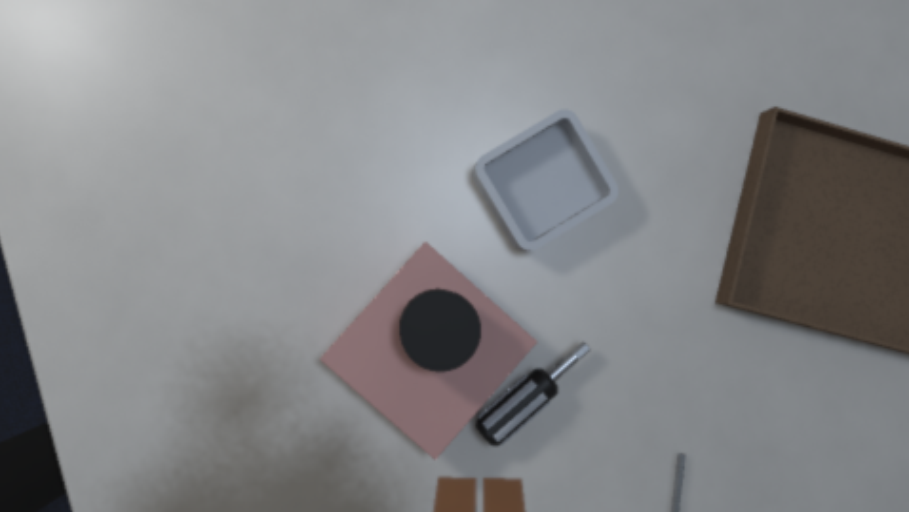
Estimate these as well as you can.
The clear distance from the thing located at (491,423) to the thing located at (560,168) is 65 mm.
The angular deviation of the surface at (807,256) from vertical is 90°.
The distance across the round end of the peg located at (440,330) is 44 mm.
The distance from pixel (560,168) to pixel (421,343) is 148 mm.
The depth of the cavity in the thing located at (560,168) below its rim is 18 mm.
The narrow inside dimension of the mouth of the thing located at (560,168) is 55 mm.
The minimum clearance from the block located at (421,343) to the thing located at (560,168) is 36 mm.
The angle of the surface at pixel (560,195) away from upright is 90°.
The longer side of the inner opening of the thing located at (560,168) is 61 mm.
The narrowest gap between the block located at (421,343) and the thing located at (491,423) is 7 mm.
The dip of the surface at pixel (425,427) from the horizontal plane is 0°.
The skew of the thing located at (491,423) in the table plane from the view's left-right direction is 40°.
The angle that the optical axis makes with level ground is 85°.
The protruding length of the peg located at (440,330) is 29 mm.
